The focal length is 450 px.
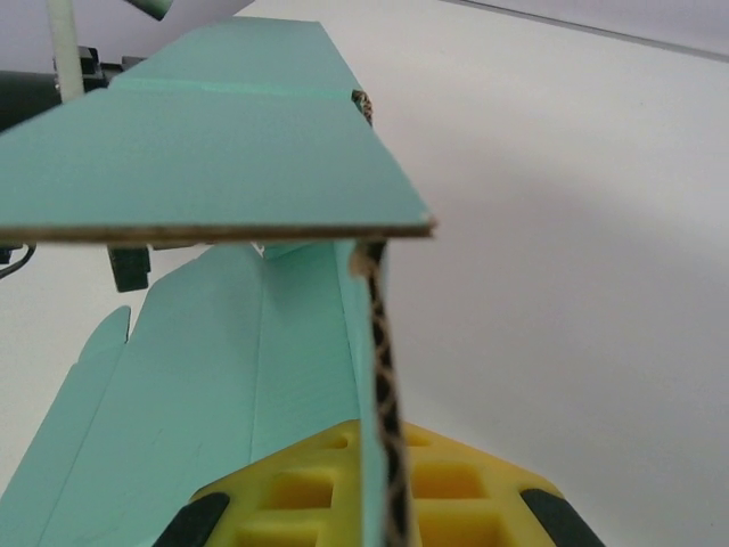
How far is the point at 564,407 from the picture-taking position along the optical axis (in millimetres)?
258

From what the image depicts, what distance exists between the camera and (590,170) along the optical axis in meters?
0.353

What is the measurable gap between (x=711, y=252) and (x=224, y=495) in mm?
345

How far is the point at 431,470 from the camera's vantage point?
0.072 m

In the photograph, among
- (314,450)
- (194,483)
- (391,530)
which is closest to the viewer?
(391,530)

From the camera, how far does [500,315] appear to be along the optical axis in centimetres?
29.7

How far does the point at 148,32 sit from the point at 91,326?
472mm

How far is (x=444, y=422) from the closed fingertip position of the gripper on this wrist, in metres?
0.185

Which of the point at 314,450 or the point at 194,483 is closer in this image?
the point at 314,450

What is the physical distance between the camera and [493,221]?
0.342 meters

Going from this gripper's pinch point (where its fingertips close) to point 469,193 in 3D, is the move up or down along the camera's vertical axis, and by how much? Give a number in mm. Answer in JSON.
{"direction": "up", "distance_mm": 100}

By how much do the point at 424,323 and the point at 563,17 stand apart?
1.281 ft

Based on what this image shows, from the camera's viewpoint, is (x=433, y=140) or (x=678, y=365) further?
(x=433, y=140)

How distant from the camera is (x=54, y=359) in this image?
33.9 cm

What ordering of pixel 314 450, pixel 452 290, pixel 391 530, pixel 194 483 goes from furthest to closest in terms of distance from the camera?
1. pixel 452 290
2. pixel 194 483
3. pixel 314 450
4. pixel 391 530

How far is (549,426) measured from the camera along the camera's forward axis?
25.3 centimetres

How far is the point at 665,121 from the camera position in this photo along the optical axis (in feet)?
1.209

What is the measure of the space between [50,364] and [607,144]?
18.77 inches

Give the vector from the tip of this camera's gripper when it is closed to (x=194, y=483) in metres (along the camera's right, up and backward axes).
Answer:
(-0.097, -0.082, -0.152)

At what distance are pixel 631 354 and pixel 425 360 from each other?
0.125 m

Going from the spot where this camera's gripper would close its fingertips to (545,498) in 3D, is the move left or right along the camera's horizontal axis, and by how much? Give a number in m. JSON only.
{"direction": "right", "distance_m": 0.024}

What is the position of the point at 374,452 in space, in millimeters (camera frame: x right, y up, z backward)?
(1, -31, -75)

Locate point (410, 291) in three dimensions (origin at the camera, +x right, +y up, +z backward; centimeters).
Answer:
(3.1, -1.3, -32.0)

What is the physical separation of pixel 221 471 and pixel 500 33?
0.498 m

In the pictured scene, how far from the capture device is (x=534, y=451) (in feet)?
0.811

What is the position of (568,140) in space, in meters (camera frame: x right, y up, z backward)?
(0.172, 0.112, -0.376)

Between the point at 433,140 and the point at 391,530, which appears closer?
the point at 391,530
